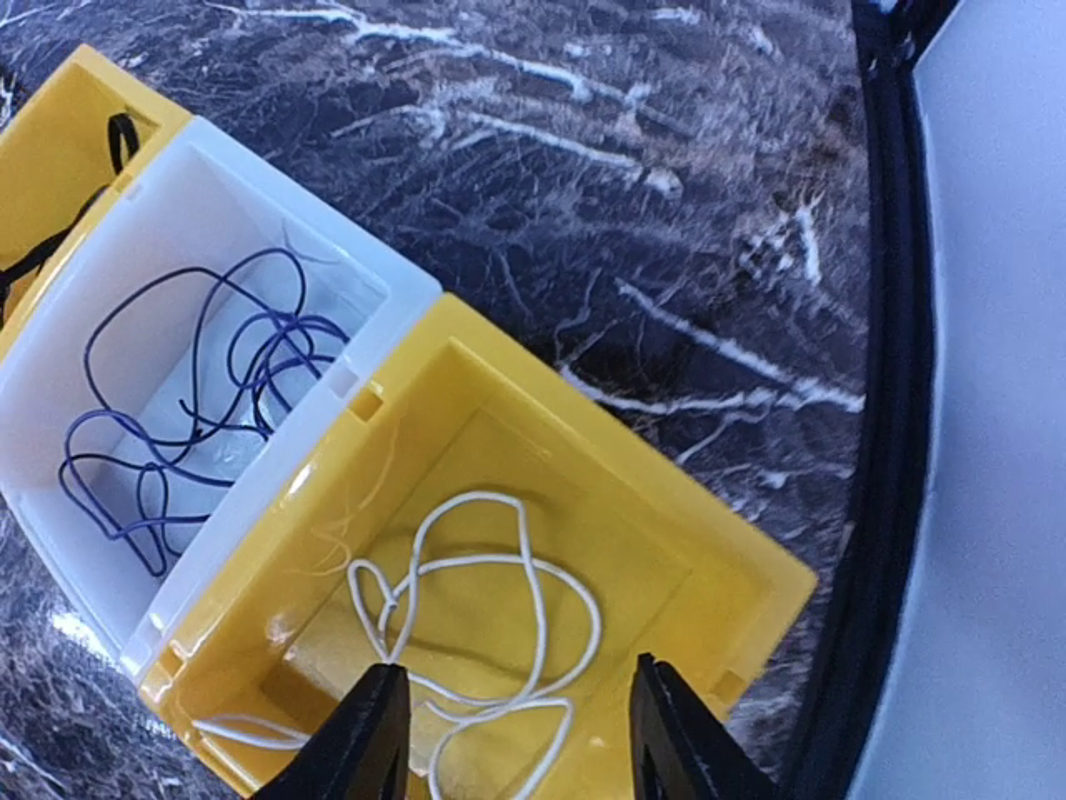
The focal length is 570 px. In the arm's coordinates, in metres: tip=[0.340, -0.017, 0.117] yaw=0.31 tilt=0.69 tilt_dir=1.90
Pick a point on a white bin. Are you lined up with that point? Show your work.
White bin: at (209, 204)
Spot straight below the gripper: (524, 615)
Error right in the picture ≈ -0.116 m
Error up in the picture ≈ 0.143 m
Picture right, in the arm's axes = (cos(yaw), sin(yaw)) = (cos(0.31), sin(0.31)) = (0.952, 0.305)
Picture up, in the arm's axes = (-sin(yaw), cos(yaw)) = (-0.305, 0.952)
Move = error right · picture right + error up · picture up = -0.116 · (0.952, 0.305) + 0.143 · (-0.305, 0.952) = (-0.154, 0.101) m
Target = tip + move = (0.340, -0.017) + (-0.154, 0.101) = (0.186, 0.084) m
Distance to move = √((-0.154)² + 0.101²) = 0.184 m
Lined up (within 0.02 m)? 0.184 ≥ 0.02, so no
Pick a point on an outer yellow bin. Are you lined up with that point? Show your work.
Outer yellow bin: at (727, 607)
Spot straight below the gripper: (524, 615)
Error right in the picture ≈ 0.051 m
Error up in the picture ≈ 0.009 m
Picture right, in the arm's axes = (cos(yaw), sin(yaw)) = (cos(0.31), sin(0.31)) = (0.952, 0.305)
Picture up, in the arm's axes = (-sin(yaw), cos(yaw)) = (-0.305, 0.952)
Move = error right · picture right + error up · picture up = 0.051 · (0.952, 0.305) + 0.009 · (-0.305, 0.952) = (0.046, 0.024) m
Target = tip + move = (0.340, -0.017) + (0.046, 0.024) = (0.386, 0.007) m
Distance to move = √(0.046² + 0.024²) = 0.052 m
Lined up (within 0.02 m)? 0.052 ≥ 0.02, so no
